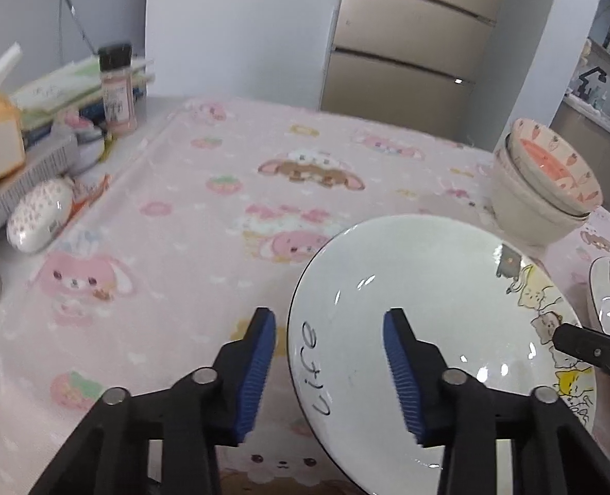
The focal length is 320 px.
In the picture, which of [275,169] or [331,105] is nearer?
[275,169]

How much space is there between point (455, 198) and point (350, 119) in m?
0.187

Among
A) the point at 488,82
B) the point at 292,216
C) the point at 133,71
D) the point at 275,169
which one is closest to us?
the point at 292,216

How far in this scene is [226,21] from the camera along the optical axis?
3.883ft

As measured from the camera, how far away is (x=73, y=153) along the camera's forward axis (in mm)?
224

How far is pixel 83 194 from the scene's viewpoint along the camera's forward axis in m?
0.223

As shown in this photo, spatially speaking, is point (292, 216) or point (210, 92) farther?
point (210, 92)

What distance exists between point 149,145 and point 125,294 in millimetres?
187

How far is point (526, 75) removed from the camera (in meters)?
0.877

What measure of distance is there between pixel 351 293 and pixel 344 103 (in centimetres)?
96.6

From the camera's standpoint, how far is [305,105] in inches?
59.75

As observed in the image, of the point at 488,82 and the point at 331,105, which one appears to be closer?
the point at 331,105

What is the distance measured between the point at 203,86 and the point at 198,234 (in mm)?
1545

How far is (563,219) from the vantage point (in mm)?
207

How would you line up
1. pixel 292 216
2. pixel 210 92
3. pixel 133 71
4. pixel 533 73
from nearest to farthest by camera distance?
1. pixel 292 216
2. pixel 133 71
3. pixel 533 73
4. pixel 210 92

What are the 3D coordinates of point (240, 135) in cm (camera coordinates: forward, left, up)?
(33.0, 7.2, 12.3)

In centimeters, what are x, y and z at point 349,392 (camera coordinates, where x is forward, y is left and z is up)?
(14.5, -2.1, -7.3)

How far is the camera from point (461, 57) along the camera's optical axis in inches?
32.30

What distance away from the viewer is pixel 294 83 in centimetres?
142.4

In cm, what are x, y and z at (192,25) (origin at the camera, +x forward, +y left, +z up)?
(119.0, 57.4, 106.3)

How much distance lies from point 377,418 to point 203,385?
0.339 ft

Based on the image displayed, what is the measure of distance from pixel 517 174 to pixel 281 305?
8.86 inches

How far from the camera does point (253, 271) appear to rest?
203 millimetres
